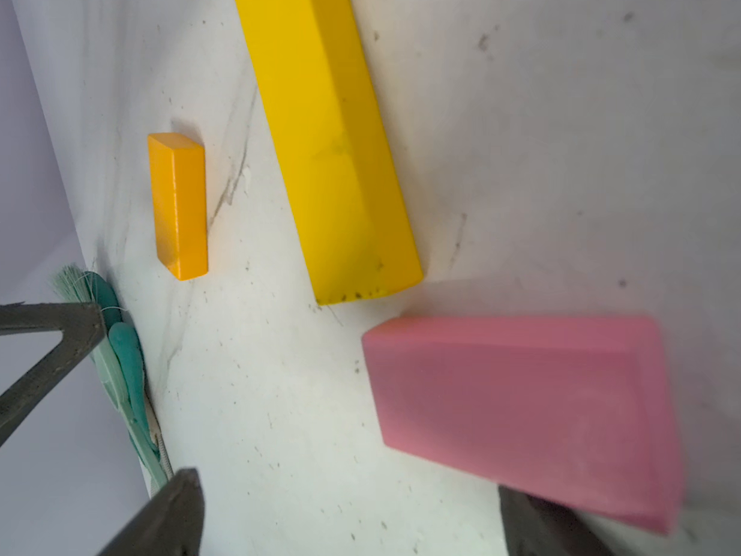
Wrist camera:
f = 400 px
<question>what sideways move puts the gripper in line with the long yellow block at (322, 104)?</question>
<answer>Left: 0.008 m</answer>
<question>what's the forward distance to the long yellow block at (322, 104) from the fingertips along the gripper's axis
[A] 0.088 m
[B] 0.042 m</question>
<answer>B</answer>
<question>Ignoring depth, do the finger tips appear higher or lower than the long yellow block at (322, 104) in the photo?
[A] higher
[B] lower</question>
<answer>B</answer>
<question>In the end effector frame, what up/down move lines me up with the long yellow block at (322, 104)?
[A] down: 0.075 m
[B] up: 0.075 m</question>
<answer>B</answer>
